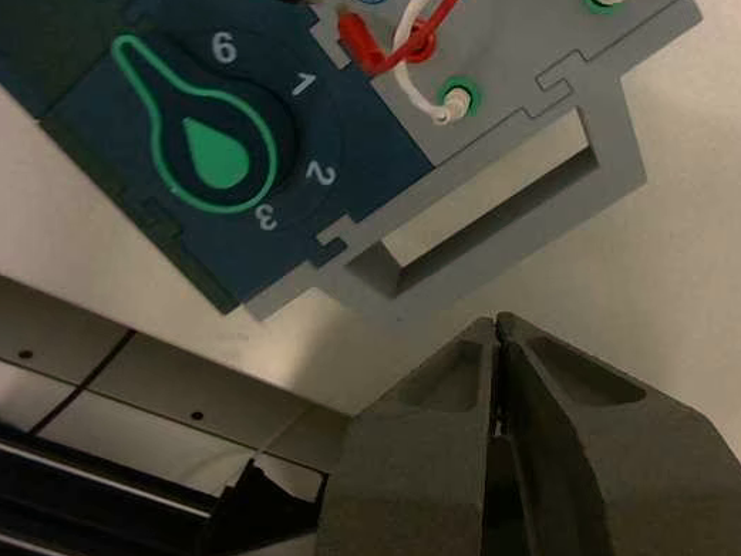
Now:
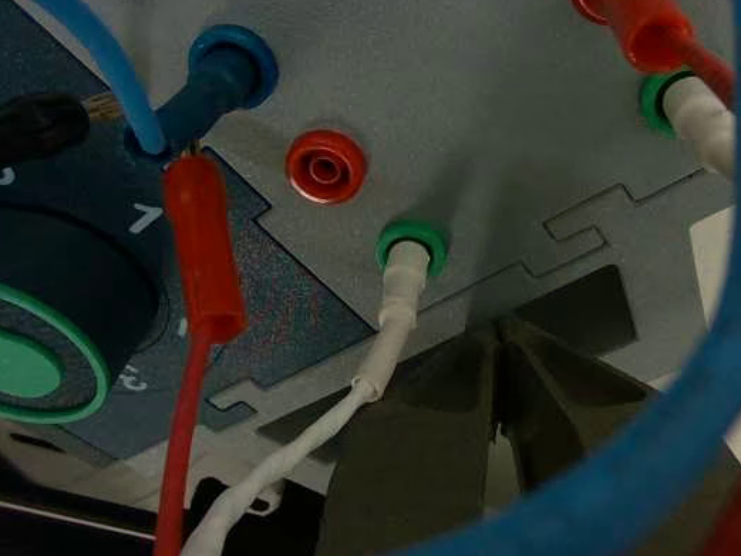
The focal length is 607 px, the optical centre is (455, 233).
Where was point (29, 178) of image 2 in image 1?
[243, 58]
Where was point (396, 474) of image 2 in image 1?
on the gripper
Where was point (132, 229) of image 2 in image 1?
[295, 92]
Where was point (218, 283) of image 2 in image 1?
[372, 48]
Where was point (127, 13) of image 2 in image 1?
out of view
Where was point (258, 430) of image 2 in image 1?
[347, 265]
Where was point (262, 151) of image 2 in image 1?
[379, 31]
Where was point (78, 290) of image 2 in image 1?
[267, 114]
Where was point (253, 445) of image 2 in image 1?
[342, 280]
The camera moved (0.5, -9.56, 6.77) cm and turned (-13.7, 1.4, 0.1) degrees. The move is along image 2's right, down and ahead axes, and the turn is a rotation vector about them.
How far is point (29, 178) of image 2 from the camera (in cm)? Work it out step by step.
Match in image 1: (243, 58)
Lens distortion: small
Without the rotation = (243, 58) rotated by (13.7, -1.4, -0.1) degrees = (202, -117)
Parallax in y = -117 − 178 = -295 px
Pixels from centre = -117 − 233 = -350 px
Depth = (focal length × move down − pixels from centre × move ahead) / parallax = (607 × (-9.56) − (-350) × 6.77) / (-295) = (-5802.92 − (-2369.5)) / (-295) = -3433.42 / (-295) = 11.6 cm
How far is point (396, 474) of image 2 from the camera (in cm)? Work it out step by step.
Match in image 1: it moves with the camera, so can't triangulate
Depth by eye ≈ 7.0 cm
